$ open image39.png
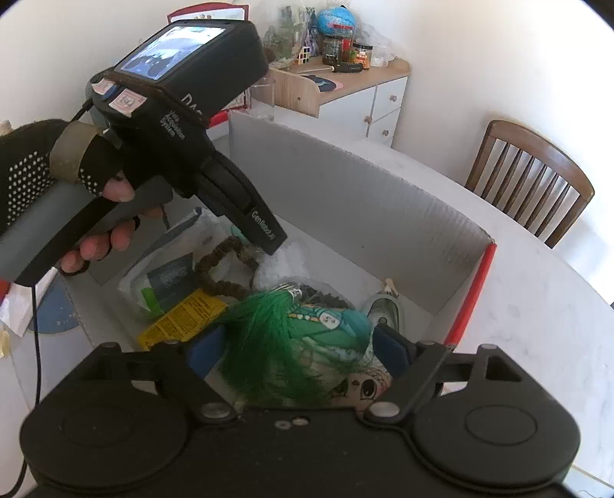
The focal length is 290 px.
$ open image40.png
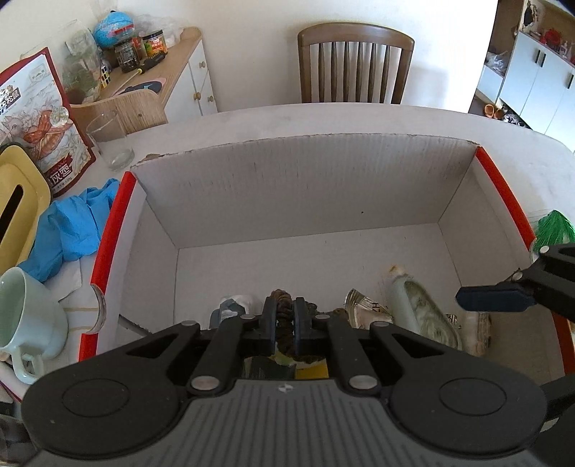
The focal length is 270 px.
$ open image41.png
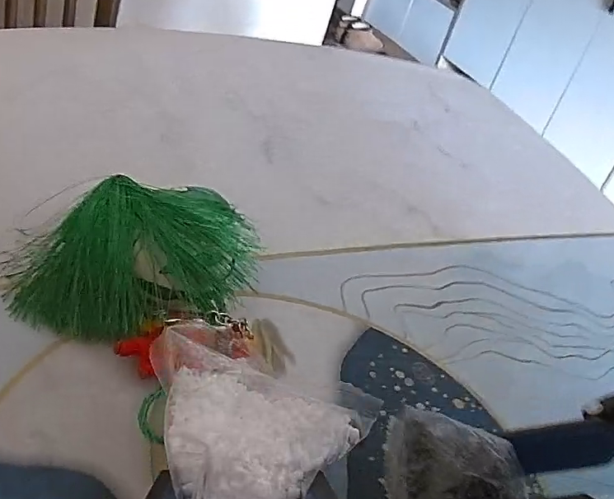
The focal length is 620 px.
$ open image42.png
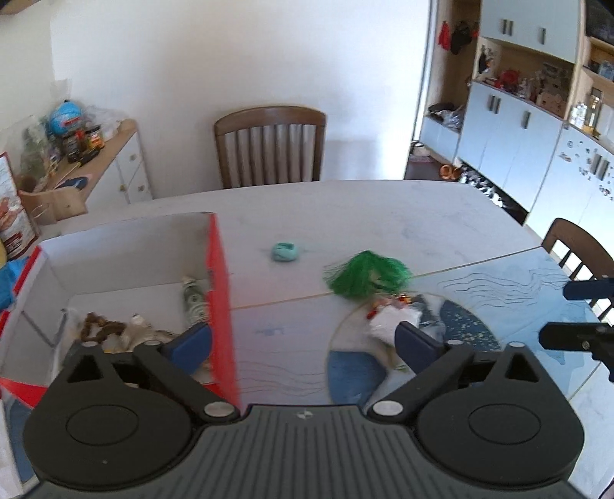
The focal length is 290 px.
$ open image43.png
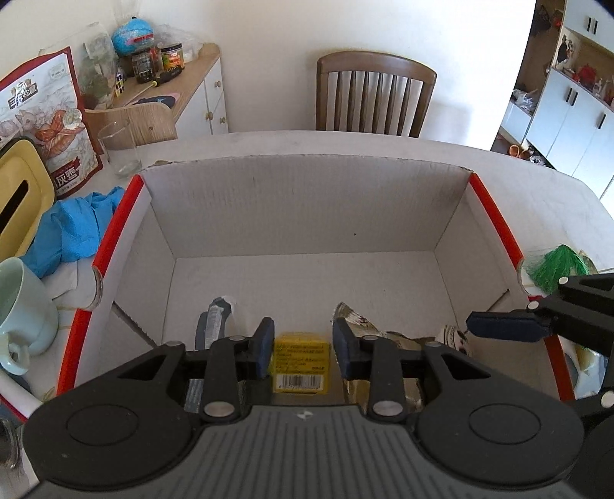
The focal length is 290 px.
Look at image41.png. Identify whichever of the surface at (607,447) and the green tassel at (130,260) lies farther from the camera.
The green tassel at (130,260)
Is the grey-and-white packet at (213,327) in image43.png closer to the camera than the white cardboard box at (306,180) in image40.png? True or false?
True
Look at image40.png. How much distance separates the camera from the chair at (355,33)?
28.8 in
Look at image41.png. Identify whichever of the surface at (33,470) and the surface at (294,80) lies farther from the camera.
The surface at (294,80)
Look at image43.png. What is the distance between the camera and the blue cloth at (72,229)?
9.9 in
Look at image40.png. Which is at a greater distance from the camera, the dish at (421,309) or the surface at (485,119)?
The surface at (485,119)
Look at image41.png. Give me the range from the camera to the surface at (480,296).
13.9 in
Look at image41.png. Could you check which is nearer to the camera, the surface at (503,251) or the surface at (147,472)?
The surface at (147,472)
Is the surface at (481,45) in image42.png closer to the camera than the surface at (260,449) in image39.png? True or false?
False
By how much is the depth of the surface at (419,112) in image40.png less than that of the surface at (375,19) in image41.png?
104.0 in
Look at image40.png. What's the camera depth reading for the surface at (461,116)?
15.5 in
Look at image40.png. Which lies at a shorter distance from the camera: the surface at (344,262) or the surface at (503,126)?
The surface at (344,262)
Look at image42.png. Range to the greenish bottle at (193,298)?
13.8 in
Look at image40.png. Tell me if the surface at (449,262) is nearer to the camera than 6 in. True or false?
False
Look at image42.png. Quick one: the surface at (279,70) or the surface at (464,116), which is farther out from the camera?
The surface at (464,116)
